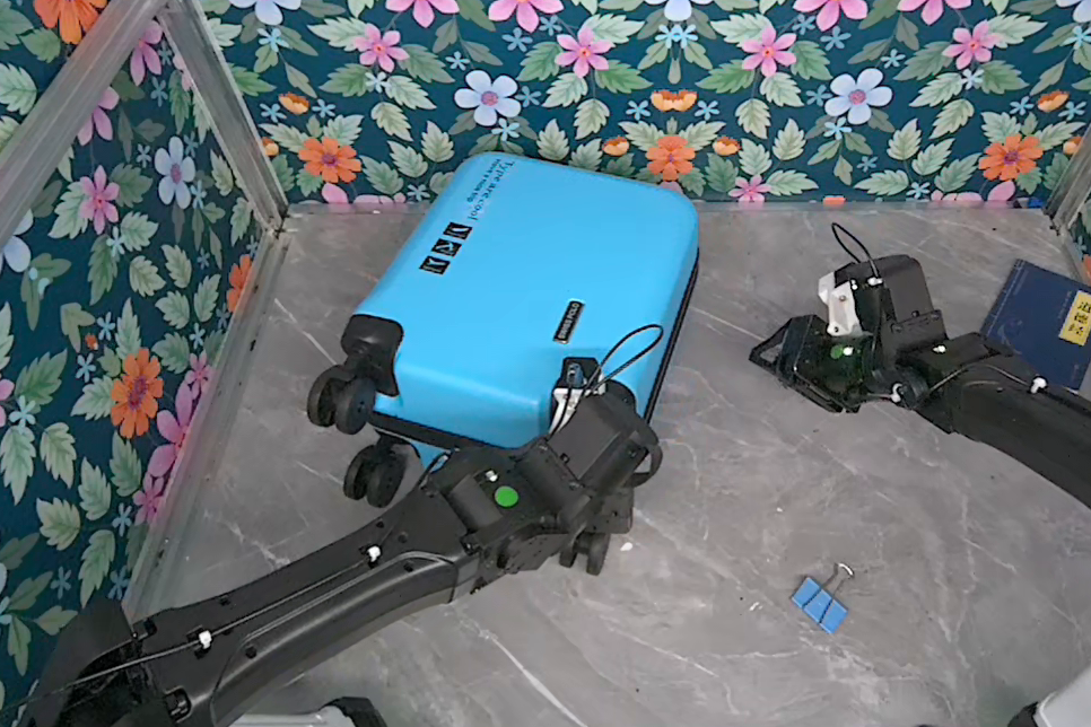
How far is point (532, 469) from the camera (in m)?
0.600
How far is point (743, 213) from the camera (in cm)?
122.5
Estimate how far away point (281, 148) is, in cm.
118.9
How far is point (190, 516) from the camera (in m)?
0.946
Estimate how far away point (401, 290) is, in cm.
86.6
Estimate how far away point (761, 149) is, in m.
1.183
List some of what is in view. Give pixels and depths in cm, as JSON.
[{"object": "blue binder clip", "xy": [822, 603], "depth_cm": 84.7}]
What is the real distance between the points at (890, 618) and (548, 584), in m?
0.359
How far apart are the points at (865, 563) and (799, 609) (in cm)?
9.5
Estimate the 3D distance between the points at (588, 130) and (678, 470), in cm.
48.7
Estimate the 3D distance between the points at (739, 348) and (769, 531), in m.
0.251
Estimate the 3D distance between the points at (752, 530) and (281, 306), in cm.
68.1
